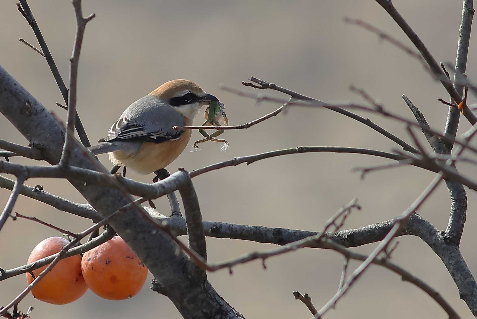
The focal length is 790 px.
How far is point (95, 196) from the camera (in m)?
0.659
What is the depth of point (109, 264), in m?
0.726
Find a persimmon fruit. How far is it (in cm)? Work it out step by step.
Pixel: (58, 276)
Edge pixels: (45, 239), (66, 303)
Span in the image = √((66 − 45)² + (303 − 239)²) = 67 px
Physical span ≈ 6.3 cm
Distance from the camera = focal length × physical span ÷ span in the image = 790 × 6.3 ÷ 67 = 74.3 cm
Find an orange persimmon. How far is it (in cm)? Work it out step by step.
Pixel: (113, 270)
Edge pixels: (84, 253), (142, 286)
Span in the image = √((142 − 84)² + (286 − 253)²) = 67 px
Physical span ≈ 6.2 cm
Distance from the camera = focal length × physical span ÷ span in the image = 790 × 6.2 ÷ 67 = 73.1 cm
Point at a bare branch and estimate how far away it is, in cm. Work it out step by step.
Pixel: (292, 152)
Edge pixels: (192, 172), (403, 157)
Span in the image = √((403 − 192)² + (172 − 157)²) = 212 px
Physical span ≈ 16.5 cm
Distance from the camera = focal length × physical span ÷ span in the image = 790 × 16.5 ÷ 212 = 61.5 cm
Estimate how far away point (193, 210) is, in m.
0.621
